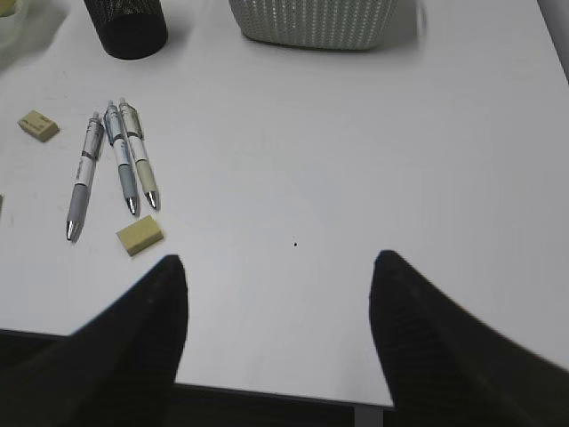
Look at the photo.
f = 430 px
The sideways and vertical offset from the gripper's axis to the basket at (x=318, y=24) is 0.046 m right and 0.049 m up.
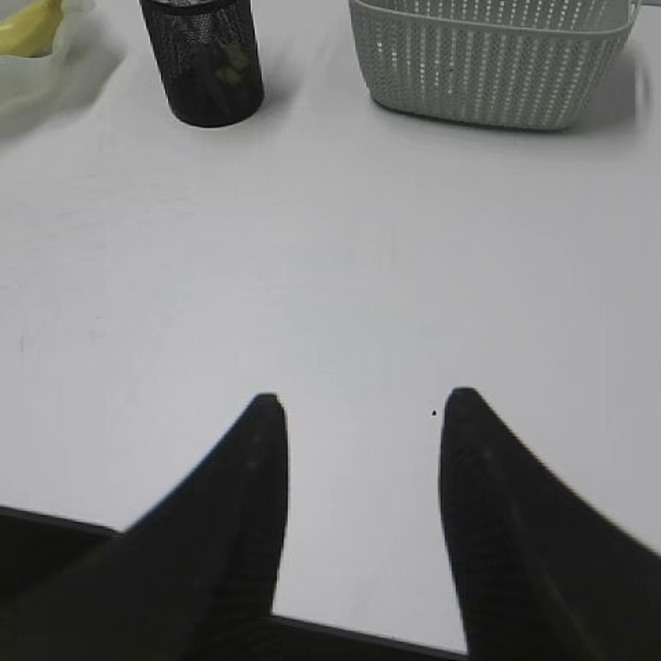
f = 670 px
The sideways and vertical offset from the gripper's axis to the basket at (x=495, y=62) is 0.093 m right and 0.034 m up.
